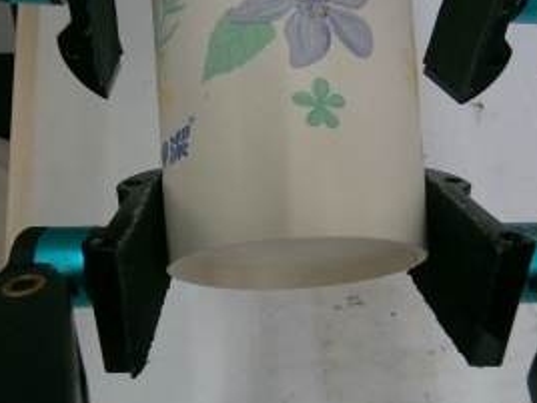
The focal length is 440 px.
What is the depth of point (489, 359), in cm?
8.2
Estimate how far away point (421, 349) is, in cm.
22.3
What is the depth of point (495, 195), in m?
0.250
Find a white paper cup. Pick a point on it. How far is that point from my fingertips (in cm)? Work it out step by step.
Where the fingertips would meet: at (289, 249), depth ≈ 11.2 cm
White paper cup: at (291, 149), depth ≈ 6.7 cm
Ahead = object depth − fingertip depth = 6.7 − 11.2 = -4.5 cm
Right of the fingertips ≈ -0.3 cm
Down from the fingertips ≈ -1.8 cm
Distance = √(ahead² + right² + down²) = √((-4.5)² + (-0.3)² + (-1.8)²) = 4.9 cm
